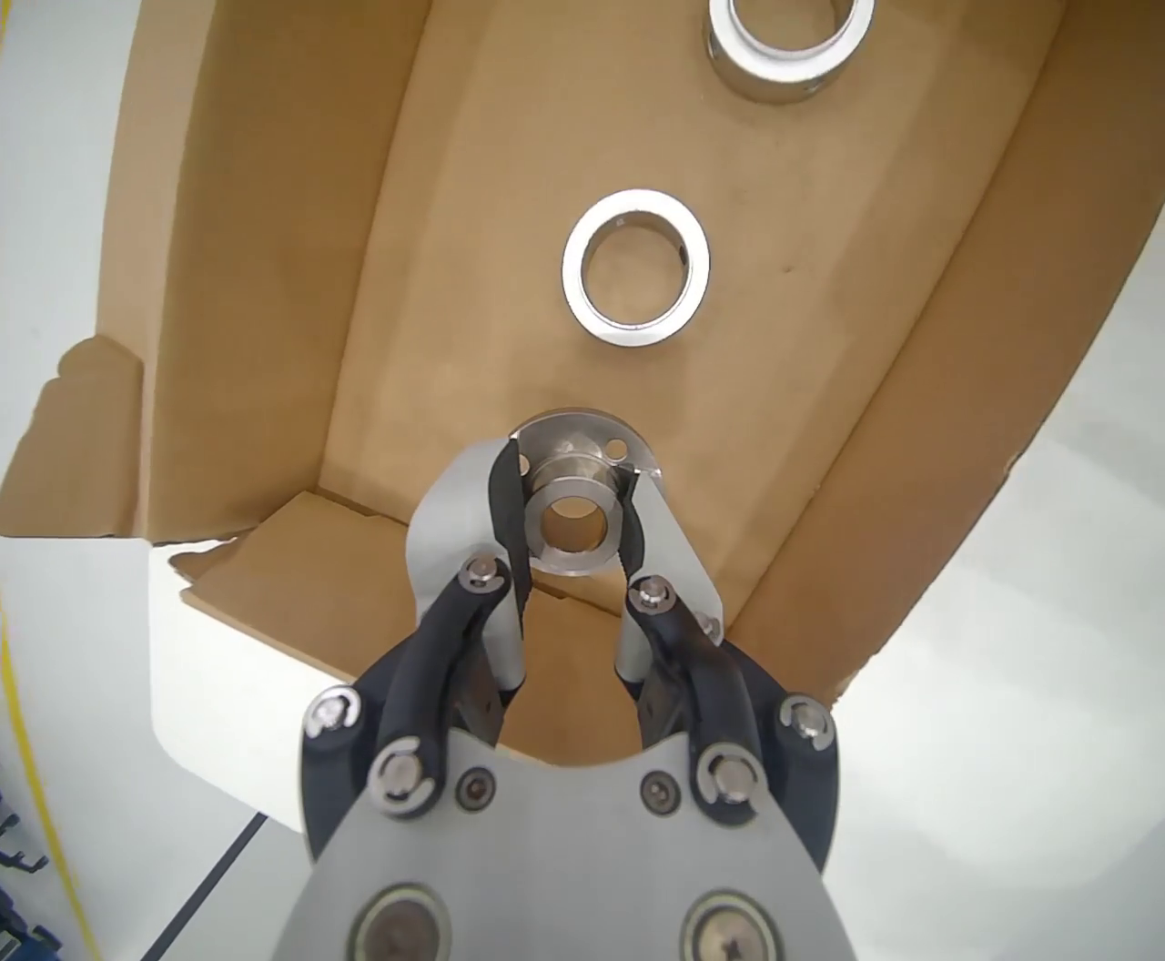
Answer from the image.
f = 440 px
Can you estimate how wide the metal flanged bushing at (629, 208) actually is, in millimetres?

48 millimetres

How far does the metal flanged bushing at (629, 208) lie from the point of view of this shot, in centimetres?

13.8 centimetres

